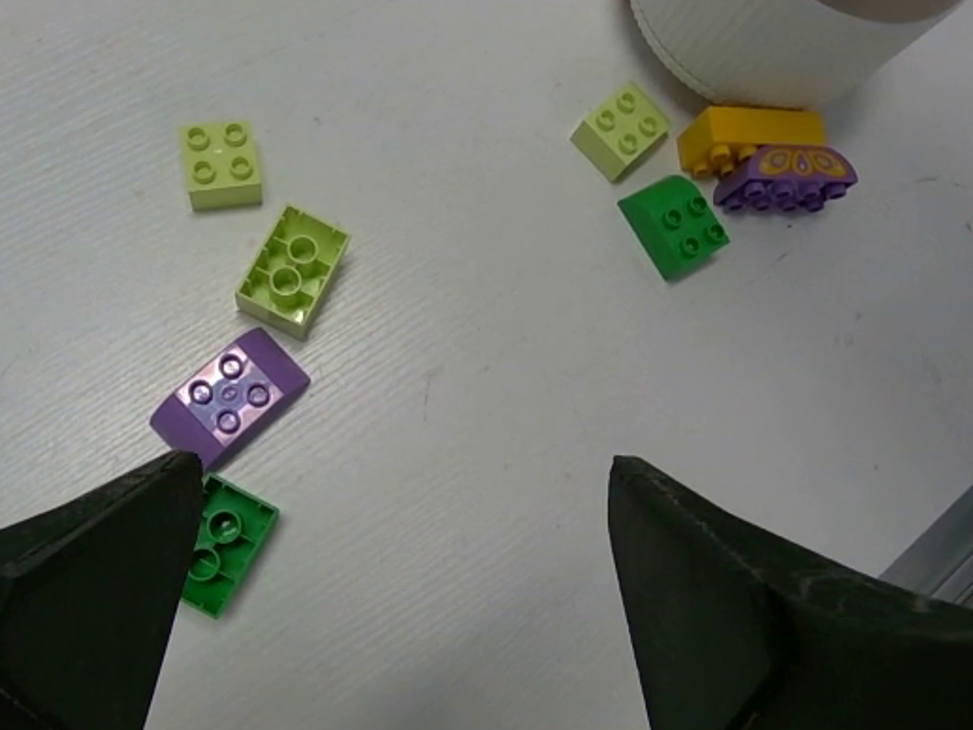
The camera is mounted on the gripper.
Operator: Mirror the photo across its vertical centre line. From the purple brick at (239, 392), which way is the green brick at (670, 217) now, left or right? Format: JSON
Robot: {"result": "left"}
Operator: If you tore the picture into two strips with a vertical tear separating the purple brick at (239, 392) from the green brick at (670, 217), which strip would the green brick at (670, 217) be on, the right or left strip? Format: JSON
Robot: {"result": "right"}
